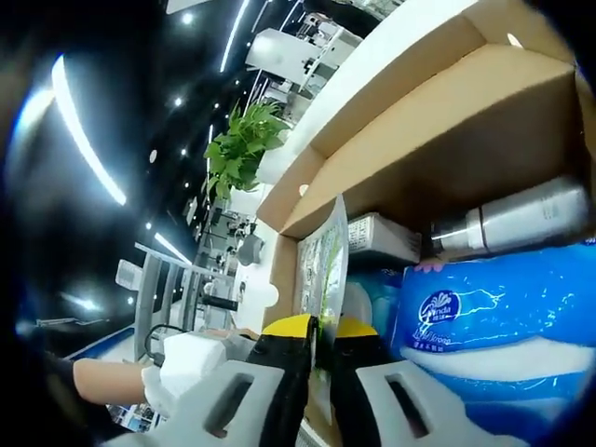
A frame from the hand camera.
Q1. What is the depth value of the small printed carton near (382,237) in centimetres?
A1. Somewhere near 12.5cm.

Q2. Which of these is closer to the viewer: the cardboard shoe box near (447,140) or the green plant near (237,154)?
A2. The cardboard shoe box is in front.

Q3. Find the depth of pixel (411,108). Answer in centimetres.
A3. It's roughly 12.4cm from the lens.

